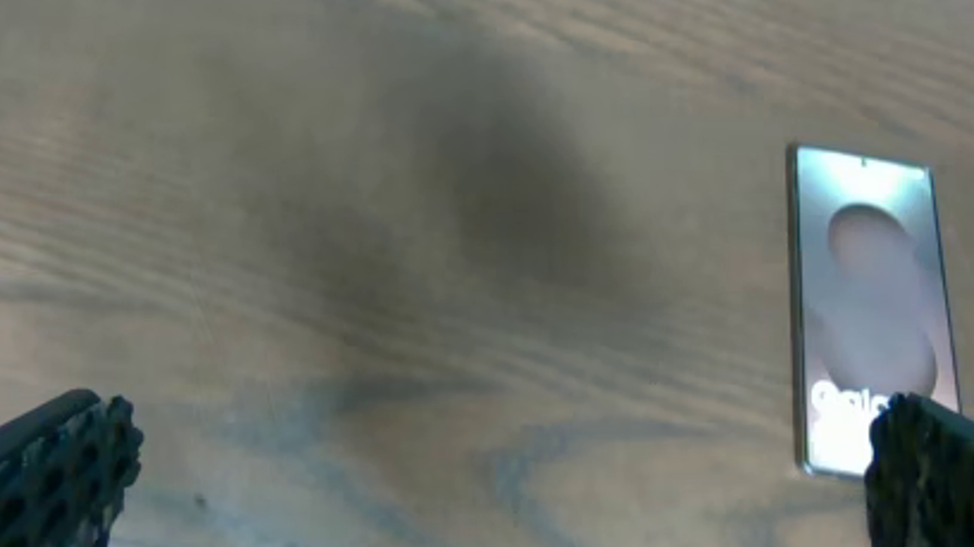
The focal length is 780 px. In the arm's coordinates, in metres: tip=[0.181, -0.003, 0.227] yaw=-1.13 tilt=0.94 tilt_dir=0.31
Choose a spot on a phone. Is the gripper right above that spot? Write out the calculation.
Phone: pixel (865, 240)
Spot straight below the gripper: (397, 521)
Offset right in the picture ≈ 0.228 m
Offset up in the picture ≈ 0.132 m
Picture right, in the arm's axes = (cos(yaw), sin(yaw)) = (cos(-1.13), sin(-1.13)) = (0.427, -0.904)
Picture up, in the arm's axes = (-sin(yaw), cos(yaw)) = (0.904, 0.427)
Move = offset right × picture right + offset up × picture up = 0.228 × (0.427, -0.904) + 0.132 × (0.904, 0.427) = (0.217, -0.150) m
Target = tip + move = (0.181, -0.003) + (0.217, -0.150) = (0.398, -0.153) m
Length of the move = √(0.217² + (-0.150)²) = 0.264 m
Lined up (within 0.02 m)? 0.264 ≥ 0.02, so no
